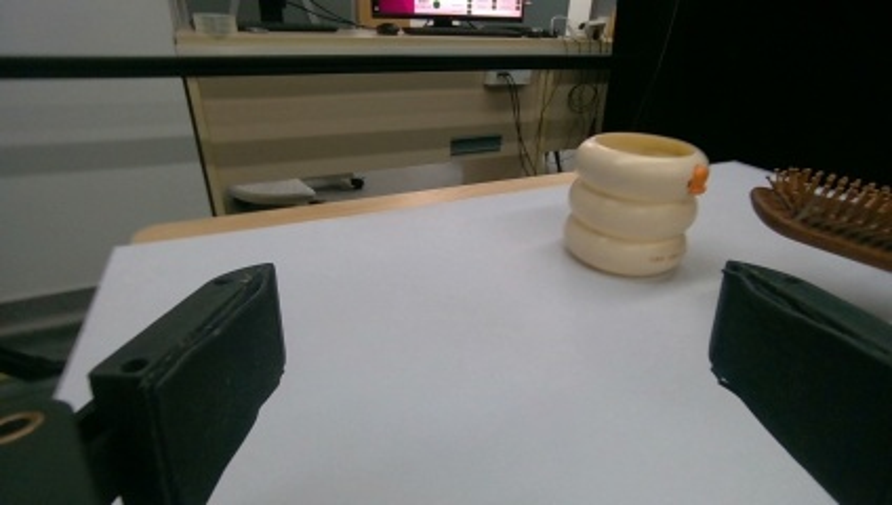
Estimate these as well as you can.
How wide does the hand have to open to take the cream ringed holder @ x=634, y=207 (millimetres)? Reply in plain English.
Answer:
In reality, the cream ringed holder @ x=634, y=207 is 98 millimetres wide.
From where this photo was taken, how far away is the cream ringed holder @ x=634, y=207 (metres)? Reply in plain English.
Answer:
The depth of the cream ringed holder @ x=634, y=207 is 0.345 metres.
